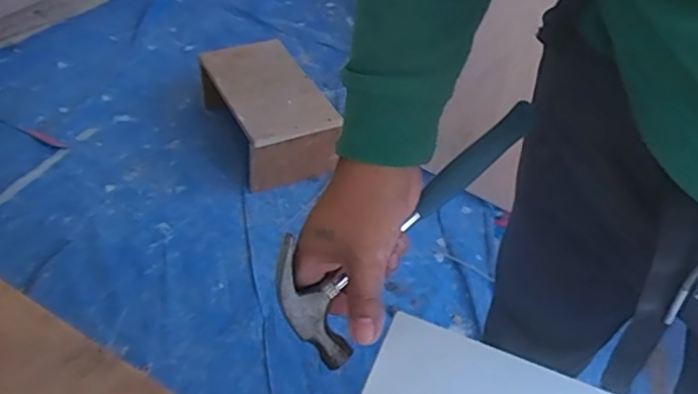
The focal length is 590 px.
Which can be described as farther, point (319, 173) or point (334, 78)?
point (334, 78)

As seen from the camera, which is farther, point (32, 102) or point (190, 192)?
point (32, 102)

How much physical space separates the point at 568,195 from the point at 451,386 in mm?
208

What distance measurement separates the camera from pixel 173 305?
3.829ft

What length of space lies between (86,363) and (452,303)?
0.925 meters

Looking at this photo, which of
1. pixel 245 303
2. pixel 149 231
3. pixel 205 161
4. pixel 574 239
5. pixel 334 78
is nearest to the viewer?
pixel 574 239

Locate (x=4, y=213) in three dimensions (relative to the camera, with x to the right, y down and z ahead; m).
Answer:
(-0.773, 0.036, 1.312)

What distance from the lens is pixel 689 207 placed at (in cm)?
40.0

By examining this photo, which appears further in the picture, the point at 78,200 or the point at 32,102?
the point at 32,102

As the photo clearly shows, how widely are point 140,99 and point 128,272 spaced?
0.612 m

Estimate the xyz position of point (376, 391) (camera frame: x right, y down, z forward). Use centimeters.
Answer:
(1.8, 12.3, 37.5)

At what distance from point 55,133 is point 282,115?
633 mm

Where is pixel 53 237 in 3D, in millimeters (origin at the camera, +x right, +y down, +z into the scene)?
(-644, 88, 1274)

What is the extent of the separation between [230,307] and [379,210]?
0.851 meters

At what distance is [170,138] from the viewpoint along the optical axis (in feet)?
5.025

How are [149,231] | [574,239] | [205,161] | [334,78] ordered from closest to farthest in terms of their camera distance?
[574,239] → [149,231] → [205,161] → [334,78]

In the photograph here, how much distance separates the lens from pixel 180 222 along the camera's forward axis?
1.332 metres

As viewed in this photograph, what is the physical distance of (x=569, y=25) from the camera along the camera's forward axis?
1.498 ft

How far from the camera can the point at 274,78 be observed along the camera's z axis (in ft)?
4.770

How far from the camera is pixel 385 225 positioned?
38.9 centimetres

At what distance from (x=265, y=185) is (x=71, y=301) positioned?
0.473 meters

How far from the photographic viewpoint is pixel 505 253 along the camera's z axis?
27.16 inches

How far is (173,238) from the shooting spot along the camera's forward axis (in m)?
1.286
